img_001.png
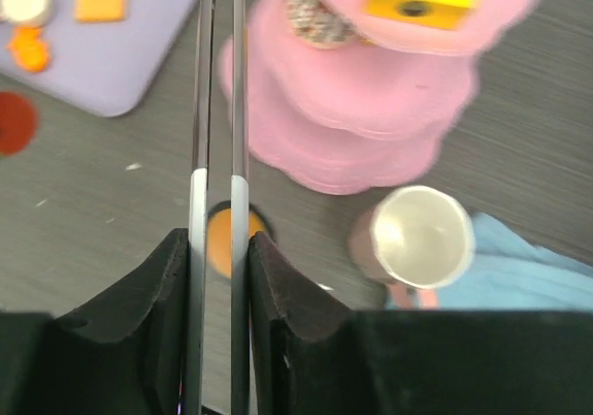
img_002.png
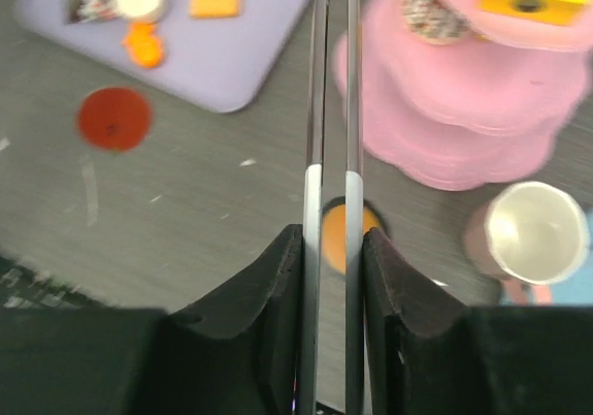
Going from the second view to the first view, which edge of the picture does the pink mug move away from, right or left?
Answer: right
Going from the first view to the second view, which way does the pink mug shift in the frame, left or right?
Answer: right
